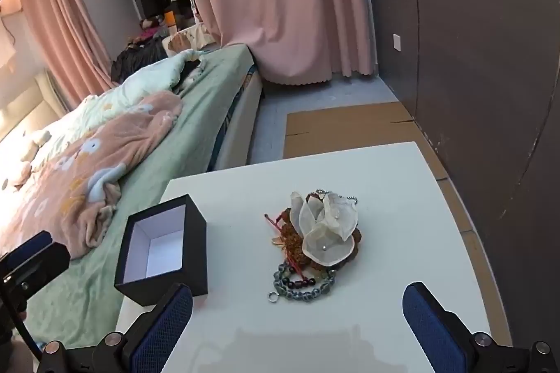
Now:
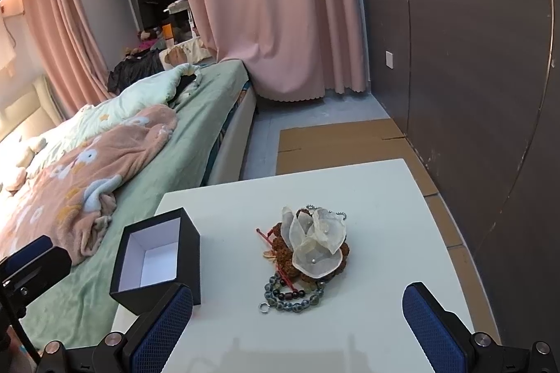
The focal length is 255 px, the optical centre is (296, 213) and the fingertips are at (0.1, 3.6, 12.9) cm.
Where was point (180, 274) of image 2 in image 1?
[185, 264]
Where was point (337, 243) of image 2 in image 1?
[348, 229]
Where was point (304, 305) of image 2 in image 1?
[315, 294]
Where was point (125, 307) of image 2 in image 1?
[130, 298]
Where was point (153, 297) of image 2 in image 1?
[158, 289]
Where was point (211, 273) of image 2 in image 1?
[218, 261]
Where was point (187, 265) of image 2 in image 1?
[193, 254]
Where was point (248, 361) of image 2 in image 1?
[255, 351]
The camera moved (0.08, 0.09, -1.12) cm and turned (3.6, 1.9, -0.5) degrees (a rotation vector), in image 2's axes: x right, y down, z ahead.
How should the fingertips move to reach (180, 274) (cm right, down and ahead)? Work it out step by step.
Match in image 1: (185, 264)
Lens distortion: too large to triangulate
Depth by eye ≈ 25.2 cm
Right of the camera ≈ -12.7 cm
Down from the camera ≈ 6.7 cm
From the fingertips = (right, down, depth) - fingertips = (-12.7, 6.7, 25.2) - (0.1, 3.6, 12.9) = (-12.8, 3.1, 12.3) cm
Would closing now pinch that exact spot? no
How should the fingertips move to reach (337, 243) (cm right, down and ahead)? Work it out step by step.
Match in image 1: (348, 229)
Lens distortion: small
With the camera's turn undone = (348, 229) rotated by (-3.6, -1.9, 0.5) degrees = (339, 245)
Disparity in x = 339 - 337 = 2 px, too small to triangulate
Depth by eye ≈ 26.3 cm
Right of the camera = (x - centre x) · depth / focal length = (337 - 296) · 26.3 / 255 = 4.2 cm
Down from the camera = (y - centre y) · depth / focal length = (243 - 213) · 26.3 / 255 = 3.1 cm
From the fingertips = (right, down, depth) - fingertips = (4.2, 3.1, 26.3) - (0.1, 3.6, 12.9) = (4.1, -0.5, 13.4) cm
Would closing now pinch that exact spot? no
